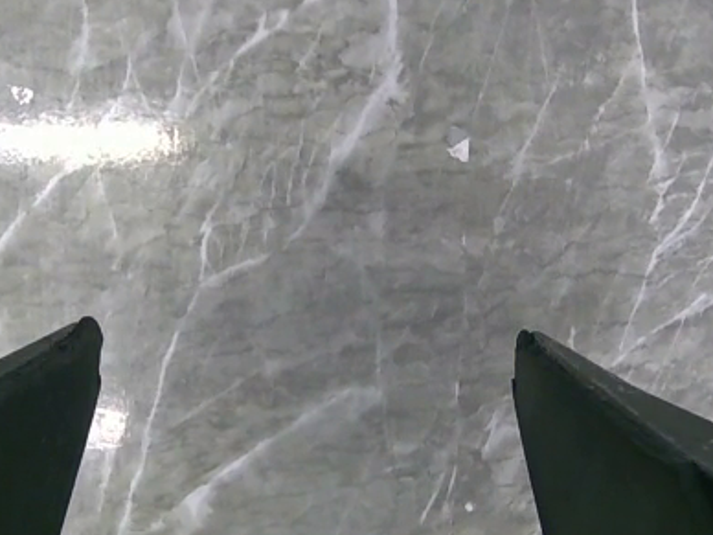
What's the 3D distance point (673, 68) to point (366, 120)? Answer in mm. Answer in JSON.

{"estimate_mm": 142}

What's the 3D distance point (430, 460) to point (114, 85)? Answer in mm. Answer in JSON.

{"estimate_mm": 207}

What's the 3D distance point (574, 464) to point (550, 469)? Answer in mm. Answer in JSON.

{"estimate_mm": 15}

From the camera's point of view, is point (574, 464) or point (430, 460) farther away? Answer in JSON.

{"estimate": "point (430, 460)"}

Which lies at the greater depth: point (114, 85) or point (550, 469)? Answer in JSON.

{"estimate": "point (114, 85)"}

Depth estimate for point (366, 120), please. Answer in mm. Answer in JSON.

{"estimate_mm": 298}

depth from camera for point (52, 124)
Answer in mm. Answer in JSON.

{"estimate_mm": 274}

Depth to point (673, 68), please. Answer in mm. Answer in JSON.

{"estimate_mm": 322}

